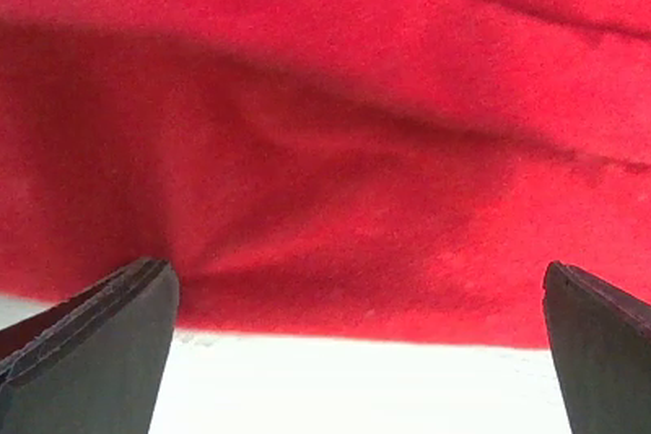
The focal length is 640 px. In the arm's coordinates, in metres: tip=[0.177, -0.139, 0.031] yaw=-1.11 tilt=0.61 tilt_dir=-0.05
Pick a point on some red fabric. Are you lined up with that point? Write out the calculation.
Red fabric: pixel (362, 64)
Spot straight below the gripper: (336, 253)
Error right in the picture ≈ 0.005 m
Error up in the picture ≈ 0.049 m
Picture right, in the arm's axes = (cos(yaw), sin(yaw)) = (cos(-1.11), sin(-1.11)) = (0.445, -0.896)
Picture up, in the arm's axes = (-sin(yaw), cos(yaw)) = (0.896, 0.445)
Move = error right · picture right + error up · picture up = 0.005 · (0.445, -0.896) + 0.049 · (0.896, 0.445) = (0.046, 0.017) m
Goal = tip + move = (0.177, -0.139) + (0.046, 0.017) = (0.223, -0.122) m
Distance to move = √(0.046² + 0.017²) = 0.049 m
Lined up (within 0.02 m)? 0.049 ≥ 0.02, so no
